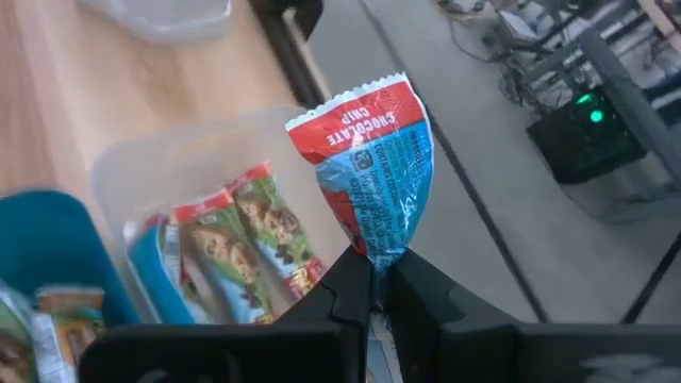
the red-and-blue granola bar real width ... 30 mm
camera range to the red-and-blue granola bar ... 81 mm
